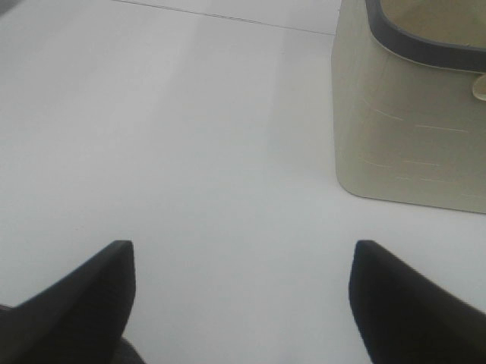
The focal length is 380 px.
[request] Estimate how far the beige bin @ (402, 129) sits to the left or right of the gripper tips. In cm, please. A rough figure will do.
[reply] right by 15 centimeters
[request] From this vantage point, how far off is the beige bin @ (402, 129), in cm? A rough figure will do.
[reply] 35 centimeters
